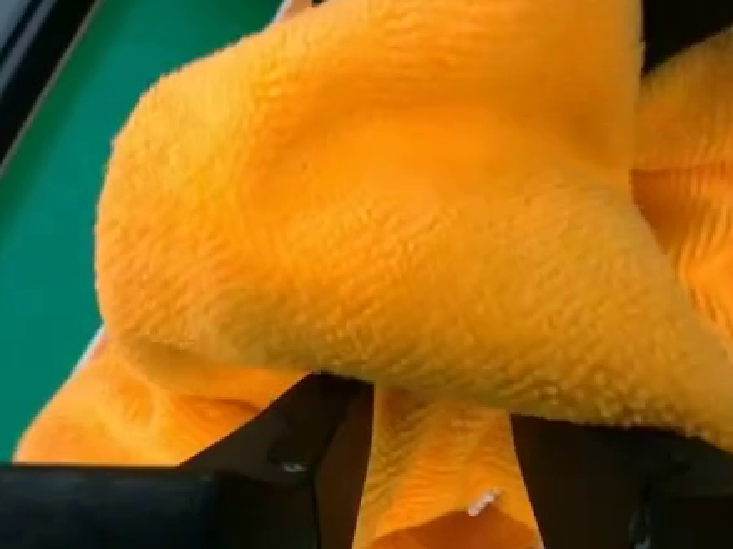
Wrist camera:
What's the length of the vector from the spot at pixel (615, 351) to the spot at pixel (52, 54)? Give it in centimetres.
Roughly 31.0 centimetres.
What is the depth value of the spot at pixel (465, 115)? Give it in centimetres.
Depth: 8.1 centimetres.
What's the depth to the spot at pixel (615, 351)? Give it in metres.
Maybe 0.066 metres.
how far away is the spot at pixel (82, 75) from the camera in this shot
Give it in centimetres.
About 27.6 centimetres from the camera.
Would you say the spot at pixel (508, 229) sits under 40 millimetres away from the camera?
no
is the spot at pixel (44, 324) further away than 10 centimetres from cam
yes
